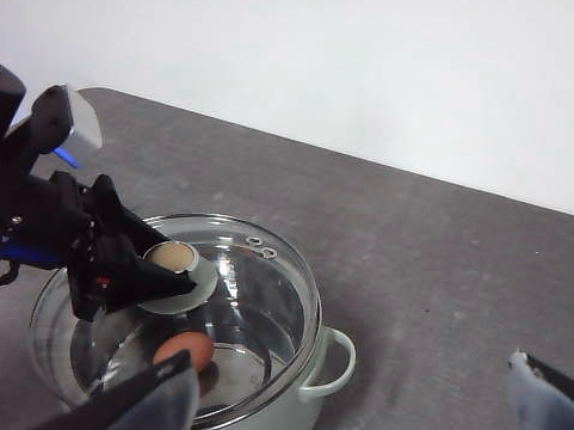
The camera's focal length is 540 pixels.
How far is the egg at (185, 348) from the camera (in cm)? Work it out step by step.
True size ≈ 5.0 cm
Edge pixels: (160, 345), (212, 353)
Size in the image = √((212 - 160)² + (353 - 345)²) = 53 px
Distance = focal length · true size / size in the image = 540 · 5.0 / 53 = 50.9 cm
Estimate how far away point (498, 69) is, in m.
0.748
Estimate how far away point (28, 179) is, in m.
0.365
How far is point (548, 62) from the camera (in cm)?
71.7
